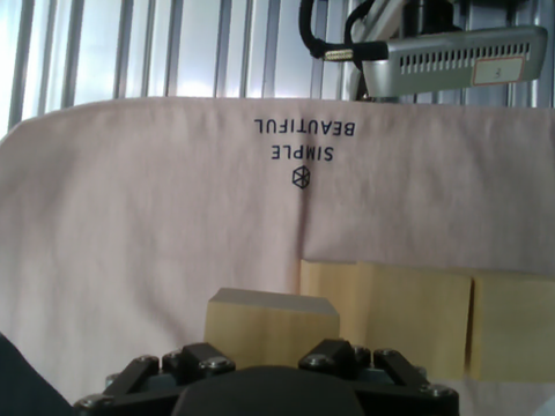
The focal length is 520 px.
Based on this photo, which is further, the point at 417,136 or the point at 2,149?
the point at 417,136

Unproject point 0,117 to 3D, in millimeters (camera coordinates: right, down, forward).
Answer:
(-220, -72, 417)

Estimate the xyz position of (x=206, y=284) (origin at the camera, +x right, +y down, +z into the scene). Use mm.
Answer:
(-57, 61, 415)

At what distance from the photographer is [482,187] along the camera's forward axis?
0.43m

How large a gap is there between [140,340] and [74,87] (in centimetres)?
20.9

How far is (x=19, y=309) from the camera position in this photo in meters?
0.41

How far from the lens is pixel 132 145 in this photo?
41.6 cm

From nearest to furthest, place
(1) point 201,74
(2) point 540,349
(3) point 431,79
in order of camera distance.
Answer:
(3) point 431,79 → (2) point 540,349 → (1) point 201,74

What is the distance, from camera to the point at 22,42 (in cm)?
42.1

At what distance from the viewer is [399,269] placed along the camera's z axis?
30.9cm

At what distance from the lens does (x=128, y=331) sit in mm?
411

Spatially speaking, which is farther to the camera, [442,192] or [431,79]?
[442,192]

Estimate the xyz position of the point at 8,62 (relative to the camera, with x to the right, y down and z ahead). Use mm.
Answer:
(-215, -116, 419)

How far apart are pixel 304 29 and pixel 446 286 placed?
0.17 metres

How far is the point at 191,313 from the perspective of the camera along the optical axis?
414 millimetres

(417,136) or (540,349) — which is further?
(417,136)

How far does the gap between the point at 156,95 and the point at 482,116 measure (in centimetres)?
26.8

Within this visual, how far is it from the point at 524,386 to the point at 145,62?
0.40 m

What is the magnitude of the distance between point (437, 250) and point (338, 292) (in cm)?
11.3

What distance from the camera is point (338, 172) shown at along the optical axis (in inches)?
16.82

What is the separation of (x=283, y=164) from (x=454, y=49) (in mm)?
199

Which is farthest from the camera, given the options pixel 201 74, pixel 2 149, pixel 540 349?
pixel 201 74

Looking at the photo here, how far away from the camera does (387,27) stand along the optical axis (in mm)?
319
